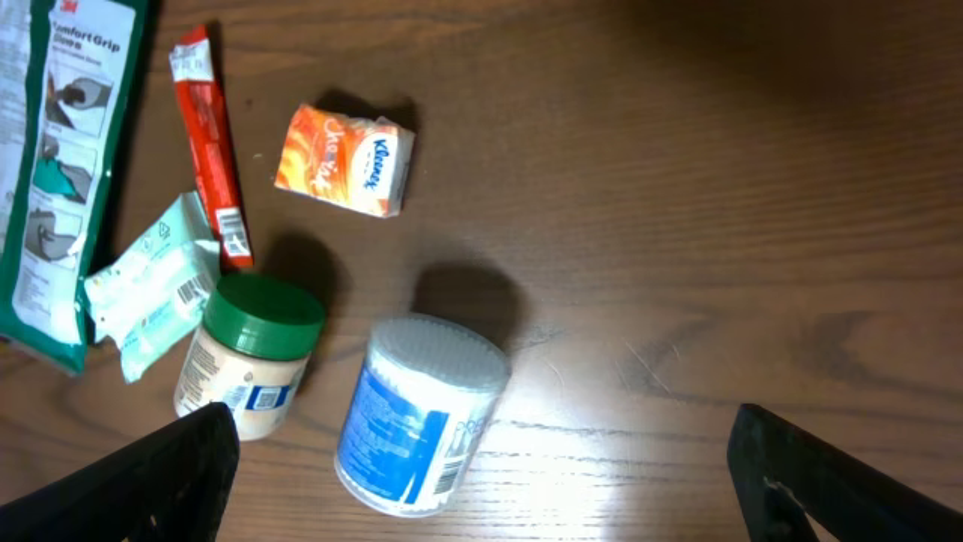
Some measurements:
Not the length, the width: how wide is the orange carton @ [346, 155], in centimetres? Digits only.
4.9
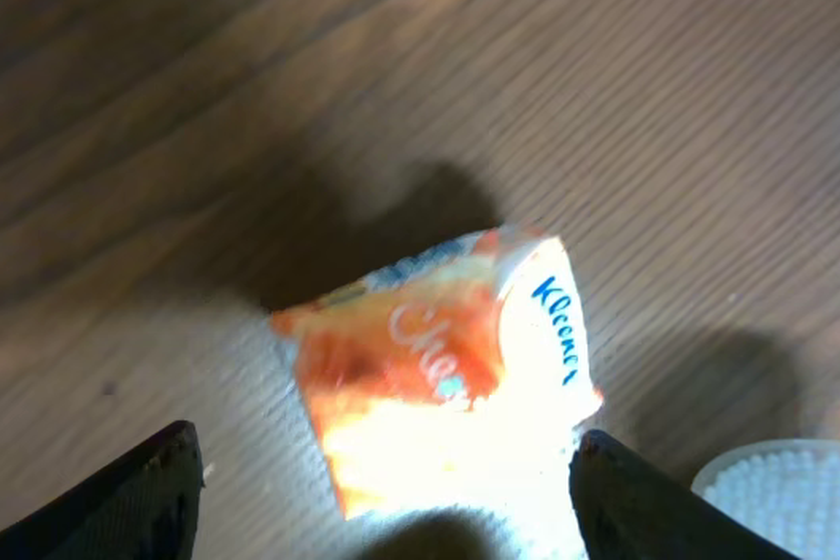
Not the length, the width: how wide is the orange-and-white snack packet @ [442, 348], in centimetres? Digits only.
6.7
